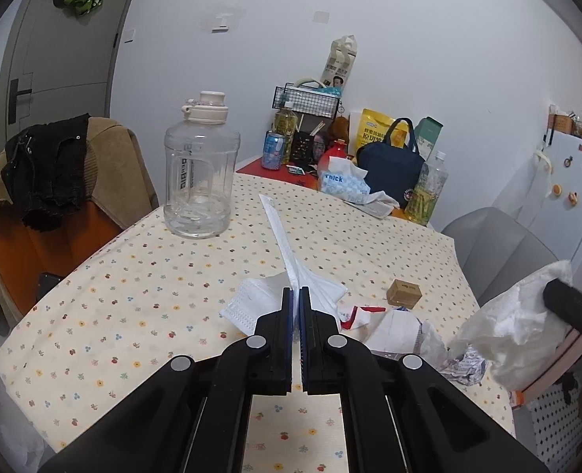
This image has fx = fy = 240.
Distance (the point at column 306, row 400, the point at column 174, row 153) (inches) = 13.6
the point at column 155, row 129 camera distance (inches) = 44.6
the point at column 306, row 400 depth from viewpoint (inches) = 7.6
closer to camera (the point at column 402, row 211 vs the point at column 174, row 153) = point at column 174, row 153
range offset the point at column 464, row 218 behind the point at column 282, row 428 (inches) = 19.7
